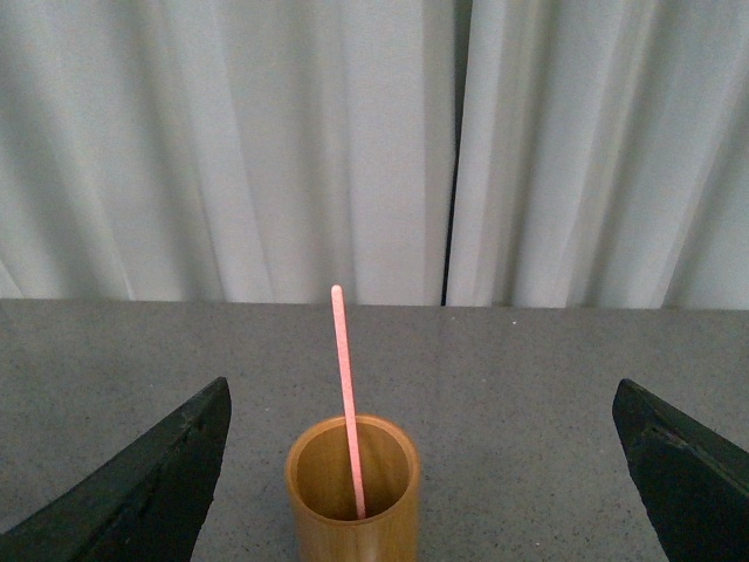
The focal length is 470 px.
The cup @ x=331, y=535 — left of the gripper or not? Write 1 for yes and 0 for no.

1

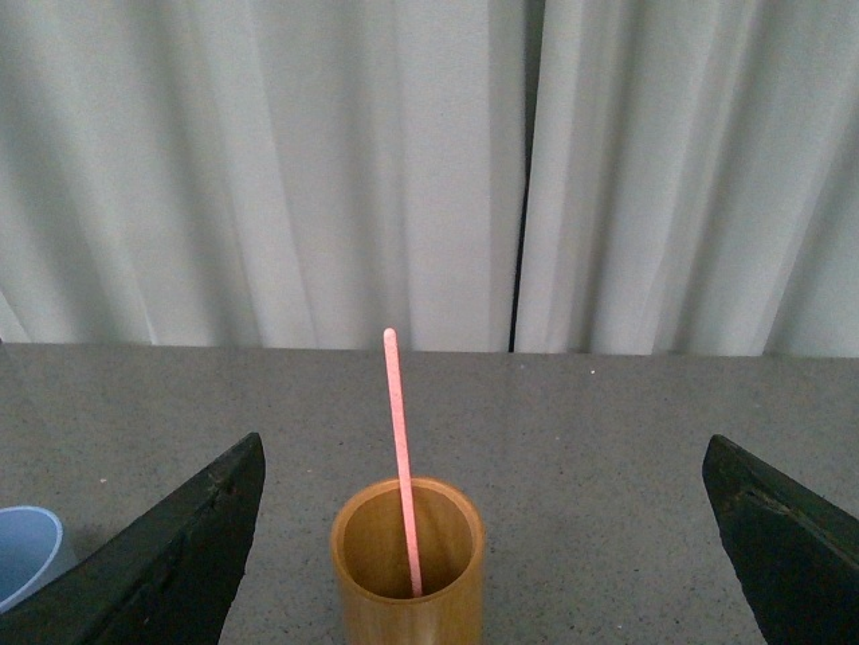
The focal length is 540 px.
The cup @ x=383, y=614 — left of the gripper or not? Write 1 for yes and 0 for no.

1

